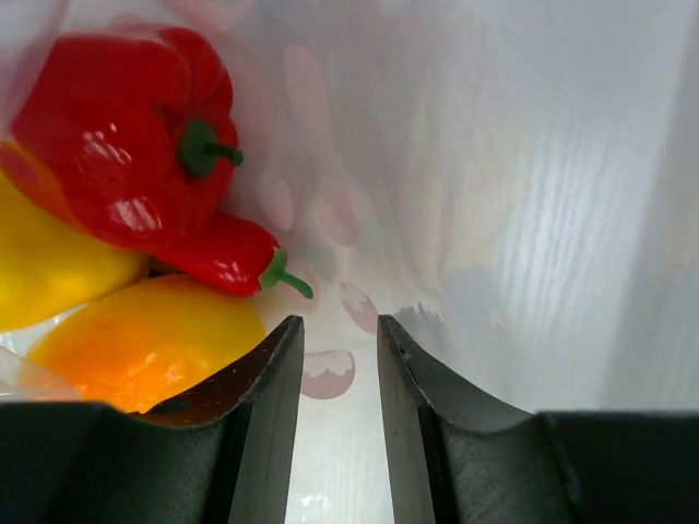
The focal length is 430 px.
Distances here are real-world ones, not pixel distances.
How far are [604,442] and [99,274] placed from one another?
164 millimetres

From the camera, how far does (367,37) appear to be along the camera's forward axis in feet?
0.56

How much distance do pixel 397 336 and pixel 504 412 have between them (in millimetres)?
54

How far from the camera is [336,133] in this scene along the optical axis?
18.5 centimetres

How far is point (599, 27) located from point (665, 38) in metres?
0.02

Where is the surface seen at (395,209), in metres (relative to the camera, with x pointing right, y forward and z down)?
(0.020, 0.189, -0.025)

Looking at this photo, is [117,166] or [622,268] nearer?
[117,166]

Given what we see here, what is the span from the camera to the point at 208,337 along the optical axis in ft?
0.51

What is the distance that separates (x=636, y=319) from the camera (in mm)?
181

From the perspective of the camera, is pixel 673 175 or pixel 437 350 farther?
pixel 437 350

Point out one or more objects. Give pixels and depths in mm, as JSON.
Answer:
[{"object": "red chili", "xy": [230, 254], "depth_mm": 159}, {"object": "red pepper", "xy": [115, 124], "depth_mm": 117}]

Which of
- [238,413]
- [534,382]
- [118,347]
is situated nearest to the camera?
[238,413]

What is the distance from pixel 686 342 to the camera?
0.18 metres

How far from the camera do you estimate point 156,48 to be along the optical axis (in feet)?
0.41

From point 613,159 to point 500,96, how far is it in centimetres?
5.1

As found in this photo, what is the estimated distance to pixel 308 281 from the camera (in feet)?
0.66

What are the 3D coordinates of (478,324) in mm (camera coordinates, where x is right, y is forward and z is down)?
(60, 197, 27)

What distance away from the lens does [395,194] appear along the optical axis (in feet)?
0.61
